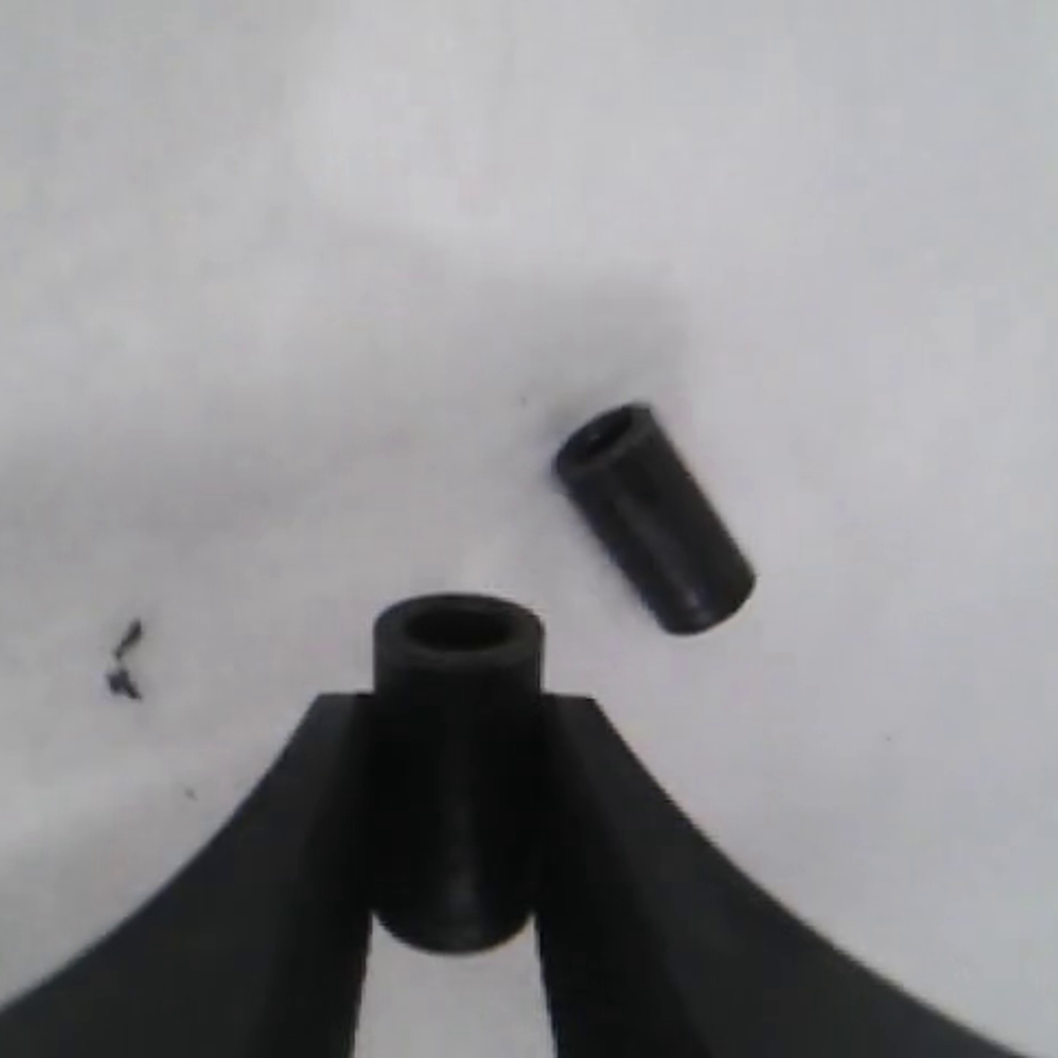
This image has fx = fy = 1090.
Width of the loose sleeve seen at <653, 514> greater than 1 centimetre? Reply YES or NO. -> YES
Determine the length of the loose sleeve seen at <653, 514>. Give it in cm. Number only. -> 4.4
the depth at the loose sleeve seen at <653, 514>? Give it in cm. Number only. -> 19.3
